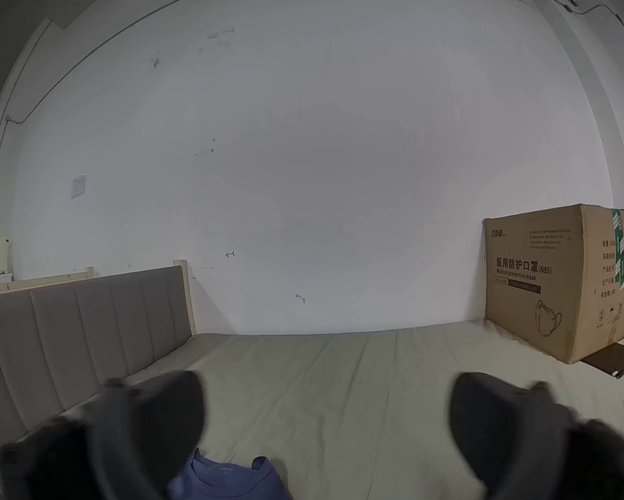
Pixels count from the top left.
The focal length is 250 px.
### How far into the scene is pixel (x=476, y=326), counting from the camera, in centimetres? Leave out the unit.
90.6

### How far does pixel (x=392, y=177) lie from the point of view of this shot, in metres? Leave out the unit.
1.060

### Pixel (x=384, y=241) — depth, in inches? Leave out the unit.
42.2

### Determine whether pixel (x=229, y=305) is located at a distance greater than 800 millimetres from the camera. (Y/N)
Y

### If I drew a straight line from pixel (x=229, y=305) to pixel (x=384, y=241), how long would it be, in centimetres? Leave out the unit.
81.0

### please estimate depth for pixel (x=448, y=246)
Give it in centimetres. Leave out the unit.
103.7

